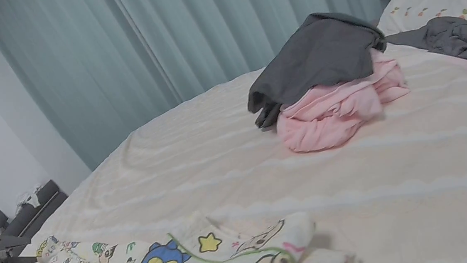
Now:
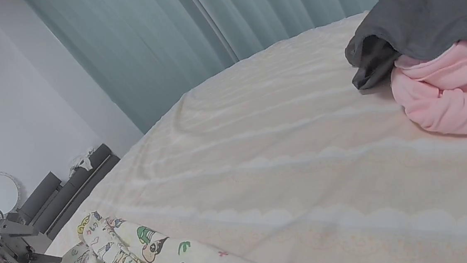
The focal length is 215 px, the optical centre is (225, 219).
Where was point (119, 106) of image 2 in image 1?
[68, 142]
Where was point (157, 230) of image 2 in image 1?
[109, 242]
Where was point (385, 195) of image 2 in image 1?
[258, 194]
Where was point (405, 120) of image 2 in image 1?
[283, 146]
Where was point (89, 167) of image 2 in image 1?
[36, 203]
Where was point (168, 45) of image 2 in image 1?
[118, 85]
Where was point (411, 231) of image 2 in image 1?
[270, 212]
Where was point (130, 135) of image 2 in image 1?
[78, 172]
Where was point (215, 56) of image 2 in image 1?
[160, 94]
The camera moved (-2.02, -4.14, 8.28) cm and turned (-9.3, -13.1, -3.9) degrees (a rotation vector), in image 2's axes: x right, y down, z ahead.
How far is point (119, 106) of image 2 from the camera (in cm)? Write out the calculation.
Same point in image 1: (68, 142)
Lens distortion: too large to triangulate
Depth by eye ~ 220.4 cm
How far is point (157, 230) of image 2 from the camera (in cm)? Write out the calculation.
Same point in image 1: (109, 242)
Lens distortion: too large to triangulate
Depth by eye ~ 27.9 cm
